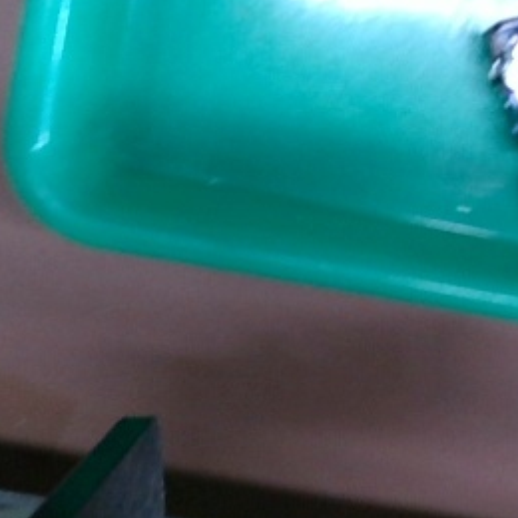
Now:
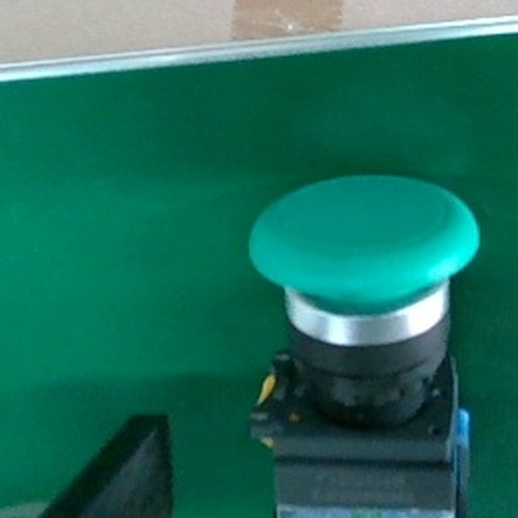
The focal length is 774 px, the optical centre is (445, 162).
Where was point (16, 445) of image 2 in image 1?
out of view
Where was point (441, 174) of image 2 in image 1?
out of view
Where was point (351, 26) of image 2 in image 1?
[72, 438]
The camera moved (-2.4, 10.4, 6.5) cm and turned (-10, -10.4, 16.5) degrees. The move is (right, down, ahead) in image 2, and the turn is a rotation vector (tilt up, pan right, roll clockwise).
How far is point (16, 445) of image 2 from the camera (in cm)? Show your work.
Same point in image 1: out of view, so can't triangulate
Depth by eye: about 16.4 cm
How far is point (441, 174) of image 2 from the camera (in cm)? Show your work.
Same point in image 1: out of view, so can't triangulate
Depth by eye: about 14.7 cm
